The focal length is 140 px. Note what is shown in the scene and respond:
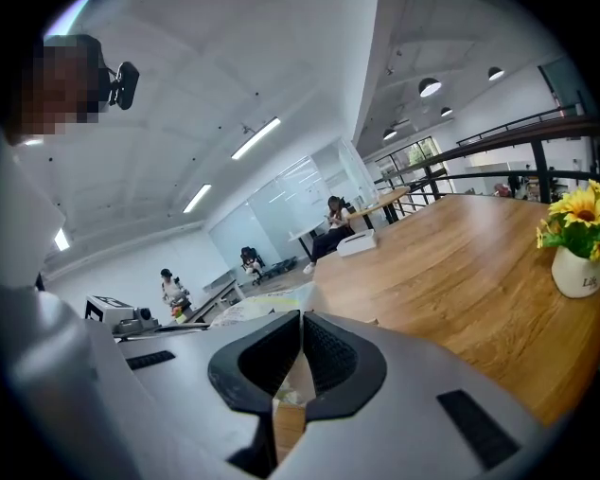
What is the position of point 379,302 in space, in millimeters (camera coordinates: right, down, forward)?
(219, 172, 344)

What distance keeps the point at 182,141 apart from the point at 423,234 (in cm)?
387.5

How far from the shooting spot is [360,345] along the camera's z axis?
5.9 cm

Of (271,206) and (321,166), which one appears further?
(271,206)

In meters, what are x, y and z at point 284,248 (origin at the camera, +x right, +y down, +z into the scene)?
(-0.444, 0.243, 4.034)

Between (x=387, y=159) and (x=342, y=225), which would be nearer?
(x=342, y=225)

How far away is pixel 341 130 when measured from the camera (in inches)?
111.03

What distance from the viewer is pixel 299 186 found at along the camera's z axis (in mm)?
3478

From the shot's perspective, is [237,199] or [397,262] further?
[237,199]

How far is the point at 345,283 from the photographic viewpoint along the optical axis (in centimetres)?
52.3

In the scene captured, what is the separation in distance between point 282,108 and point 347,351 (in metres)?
3.842

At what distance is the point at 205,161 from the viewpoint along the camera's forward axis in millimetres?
2957

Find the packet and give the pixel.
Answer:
[249,307]

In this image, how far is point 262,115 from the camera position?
98.64 inches

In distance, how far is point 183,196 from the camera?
354.5 cm

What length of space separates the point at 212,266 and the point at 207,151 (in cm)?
347.4

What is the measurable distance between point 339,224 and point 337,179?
1.883 metres

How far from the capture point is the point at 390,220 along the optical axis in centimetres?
201.5
